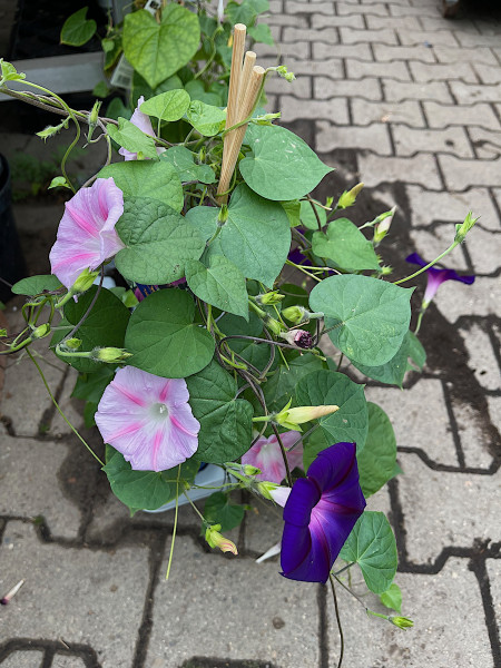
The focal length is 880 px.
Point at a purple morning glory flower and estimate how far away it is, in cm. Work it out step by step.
Position in the image: (321, 514)
Endpoints: (298, 579), (346, 443)
Size in the image = √((346 - 298)² + (579 - 443)²) = 144 px
Physical size ≈ 10.8 cm
Depth = focal length · physical size / size in the image = 880 · 10.8 / 144 = 66.0 cm
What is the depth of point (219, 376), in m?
0.70
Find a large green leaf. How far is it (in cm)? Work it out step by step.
Position in the image: (248, 234)
Endpoints: (197, 206), (284, 262)
Size in the image = √((284 - 197)² + (262 - 206)²) = 103 px
Physical size ≈ 8.0 cm
Depth = focal length · physical size / size in the image = 880 · 8.0 / 103 = 68.3 cm
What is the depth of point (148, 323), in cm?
68.3
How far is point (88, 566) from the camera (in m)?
0.94
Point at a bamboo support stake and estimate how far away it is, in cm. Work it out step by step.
Position in the image: (239, 130)
Endpoints: (218, 202), (259, 66)
Size in the image = √((259 - 218)² + (202 - 66)²) = 142 px
Physical size ≈ 10.4 cm
Depth = focal length · physical size / size in the image = 880 · 10.4 / 142 = 64.5 cm
